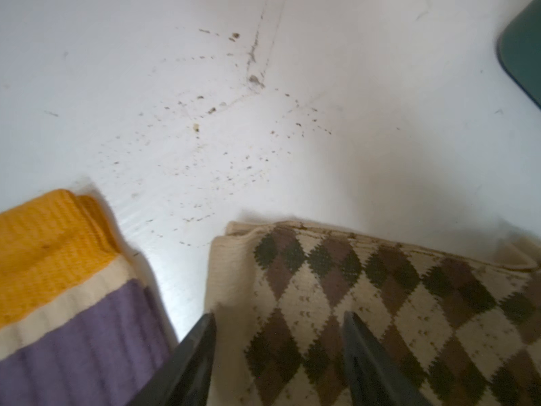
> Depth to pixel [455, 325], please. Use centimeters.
11.3 cm
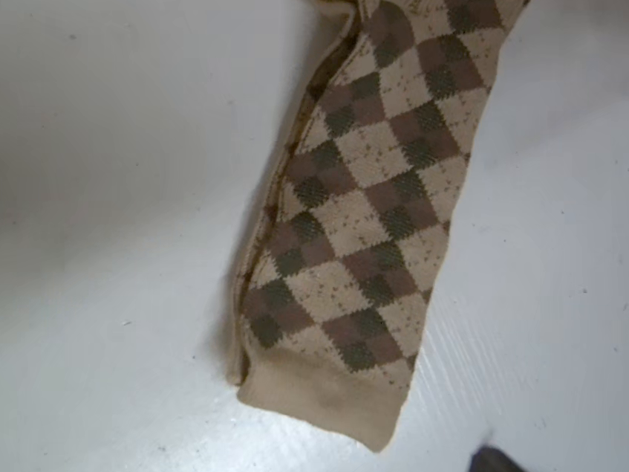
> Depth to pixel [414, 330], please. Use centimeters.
23.0 cm
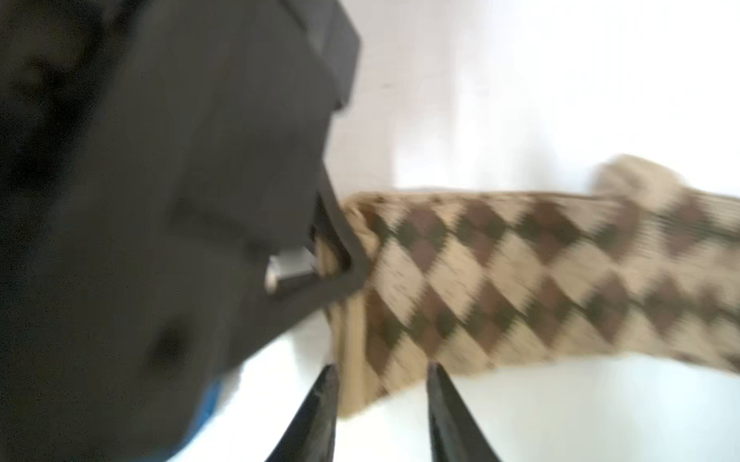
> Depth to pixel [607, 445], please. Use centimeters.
15.1 cm
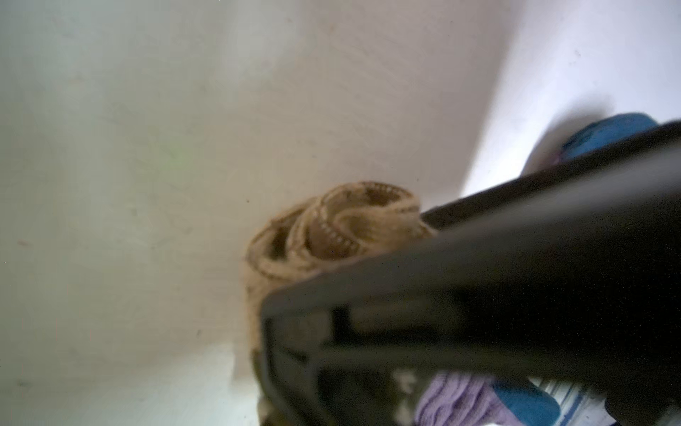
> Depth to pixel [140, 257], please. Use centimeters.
7.7 cm
